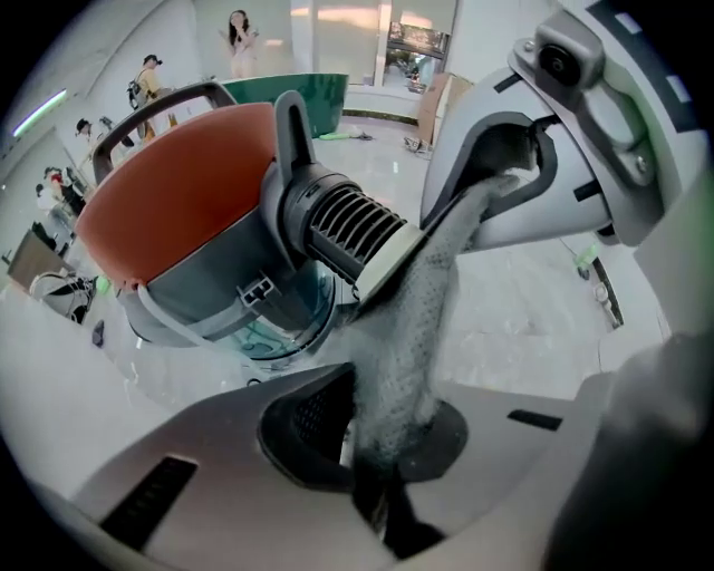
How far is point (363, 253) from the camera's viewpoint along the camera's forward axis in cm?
9.5

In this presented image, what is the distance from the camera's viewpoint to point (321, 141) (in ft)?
3.498

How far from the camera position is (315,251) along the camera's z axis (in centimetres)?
9.0

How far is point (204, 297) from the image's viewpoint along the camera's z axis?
90mm

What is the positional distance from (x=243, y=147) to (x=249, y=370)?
45.8cm

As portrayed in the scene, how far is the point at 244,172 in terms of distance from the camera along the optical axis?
76mm

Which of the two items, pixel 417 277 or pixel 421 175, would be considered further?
pixel 421 175

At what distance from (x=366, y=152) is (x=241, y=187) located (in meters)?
1.251

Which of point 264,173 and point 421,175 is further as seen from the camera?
point 421,175

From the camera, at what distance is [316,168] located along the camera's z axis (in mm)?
86

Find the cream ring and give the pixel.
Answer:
[385, 267]

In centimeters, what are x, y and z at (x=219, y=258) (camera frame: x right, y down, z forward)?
(-8.3, -1.6, 8.6)

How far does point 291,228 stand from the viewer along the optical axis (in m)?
0.087

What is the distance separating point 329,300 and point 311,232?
10.44 inches

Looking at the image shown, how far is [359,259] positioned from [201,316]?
123 millimetres

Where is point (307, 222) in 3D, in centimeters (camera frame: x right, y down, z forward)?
(-2.7, -3.5, 9.2)

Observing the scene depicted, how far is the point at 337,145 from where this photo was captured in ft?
3.360
